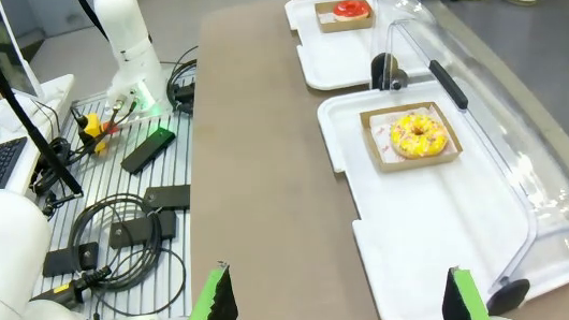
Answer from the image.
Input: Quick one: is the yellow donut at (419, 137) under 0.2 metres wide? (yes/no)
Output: Yes
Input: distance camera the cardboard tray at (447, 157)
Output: 60.1 centimetres or so.
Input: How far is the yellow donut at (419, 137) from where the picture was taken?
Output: Looks like 61.9 centimetres.
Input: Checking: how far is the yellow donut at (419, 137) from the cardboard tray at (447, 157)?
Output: Roughly 5.6 centimetres.
